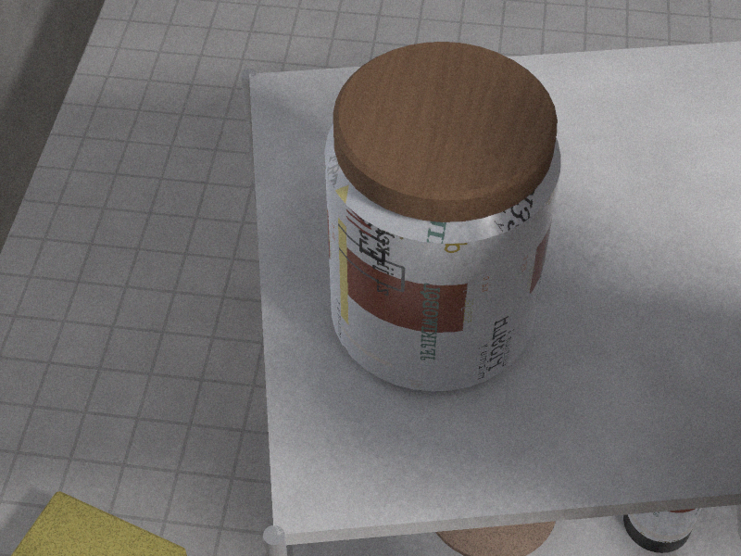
Measured from the camera, the surface at <628, 142> is 58.4 cm away.
Comparing the surface at <237, 276> with the jar located at <439, 212>, the nearer to the camera is the jar located at <439, 212>.
As the crow flies, the jar located at <439, 212> to the surface at <639, 165> is 19.5 cm.
For the surface at <562, 549> versus the surface at <698, 88>, closer to the camera is the surface at <698, 88>.
Looking at the surface at <214, 328> and the surface at <639, 165>, the one further back is the surface at <214, 328>.
From the viewpoint of this photo, the surface at <577, 537> is 80.2 cm away.
The straight-line distance between the surface at <562, 549> and the surface at <237, 276> is 32.4 cm.
The surface at <577, 537> and the surface at <214, 328> sit about 30.5 cm from each other.
